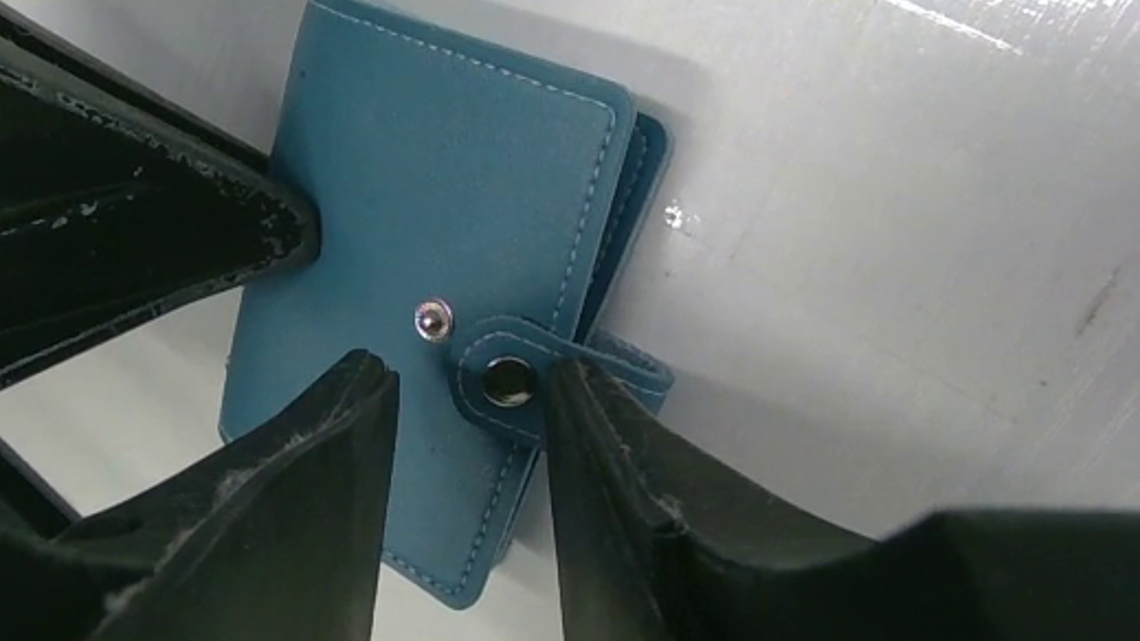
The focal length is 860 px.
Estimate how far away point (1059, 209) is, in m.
0.126
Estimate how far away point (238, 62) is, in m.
0.189
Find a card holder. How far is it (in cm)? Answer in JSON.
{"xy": [479, 178], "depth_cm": 14.8}
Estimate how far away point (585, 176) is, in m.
0.139
